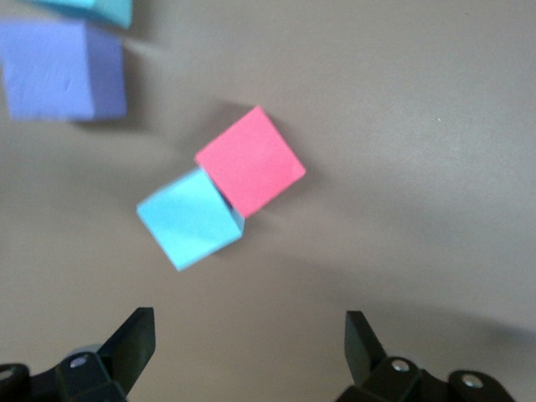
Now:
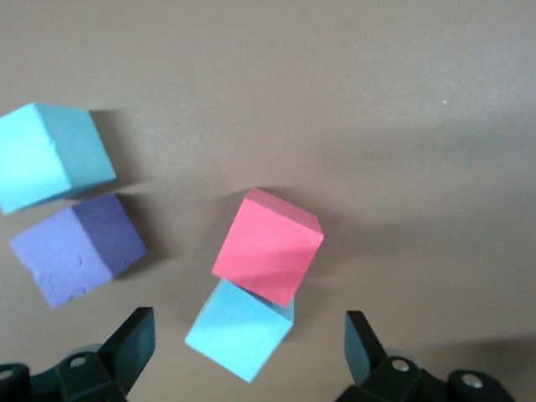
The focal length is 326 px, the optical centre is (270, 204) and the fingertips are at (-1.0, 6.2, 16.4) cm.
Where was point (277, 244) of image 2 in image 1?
[264, 160]
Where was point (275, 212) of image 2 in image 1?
[277, 132]
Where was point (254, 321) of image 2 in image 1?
[208, 217]
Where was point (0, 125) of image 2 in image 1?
out of view
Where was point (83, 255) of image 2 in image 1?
[72, 81]
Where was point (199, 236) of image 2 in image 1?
[184, 126]
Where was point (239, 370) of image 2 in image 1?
[175, 255]
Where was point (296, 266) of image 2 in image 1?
[271, 186]
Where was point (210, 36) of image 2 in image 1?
out of view
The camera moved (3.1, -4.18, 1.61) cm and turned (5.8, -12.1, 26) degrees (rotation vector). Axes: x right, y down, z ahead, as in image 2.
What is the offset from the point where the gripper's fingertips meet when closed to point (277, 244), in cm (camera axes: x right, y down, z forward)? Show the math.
In image 1: (264, 160)
Lens distortion: small
Without the rotation = (264, 160) rotated by (-5.8, 12.1, -26) degrees = (320, 184)
Shift in y = 184 - 244 = -60 px
Pixels from centre = 184 - 204 = -20 px
Depth = (focal length * move down - pixels from centre * move ahead) / shift = (326 * (-4.18) - (-20) * 1.61) / (-60) = (-1362.68 - (-32.2)) / (-60) = -1330.48 / (-60) = 22.2 cm
Right of the camera = (x - centre x) * depth / focal length = (277 - 270) * 22.2 / 326 = 0.5 cm
Down from the camera = (y - centre y) * depth / focal length = (244 - 204) * 22.2 / 326 = 2.7 cm
From the fingertips = (right, down, depth) - fingertips = (0.5, 2.7, 22.2) - (-1.0, 6.2, 16.4) = (1.5, -3.5, 5.8) cm
If I closed now, would that point be between the fingertips? no
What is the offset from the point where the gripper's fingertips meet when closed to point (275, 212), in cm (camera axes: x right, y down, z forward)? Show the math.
In image 1: (277, 132)
Lens distortion: small
Without the rotation = (277, 132) rotated by (-5.8, 12.1, -26) degrees = (319, 153)
Shift in y = 153 - 212 = -59 px
Pixels from centre = 153 - 204 = -51 px
Depth = (focal length * move down - pixels from centre * move ahead) / shift = (326 * (-4.18) - (-51) * 1.61) / (-59) = (-1362.68 - (-82.11)) / (-59) = -1280.57 / (-59) = 21.7 cm
Right of the camera = (x - centre x) * depth / focal length = (275 - 270) * 21.7 / 326 = 0.3 cm
Down from the camera = (y - centre y) * depth / focal length = (212 - 204) * 21.7 / 326 = 0.5 cm
From the fingertips = (right, down, depth) - fingertips = (0.3, 0.5, 21.7) - (-1.0, 6.2, 16.4) = (1.3, -5.7, 5.3) cm
If I closed now, would that point be between the fingertips? no
